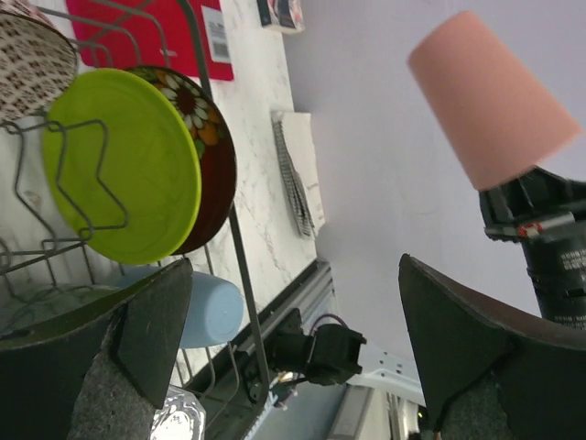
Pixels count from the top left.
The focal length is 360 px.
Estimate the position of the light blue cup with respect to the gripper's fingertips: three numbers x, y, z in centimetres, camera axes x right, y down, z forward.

(-6.5, 5.1, 14.5)

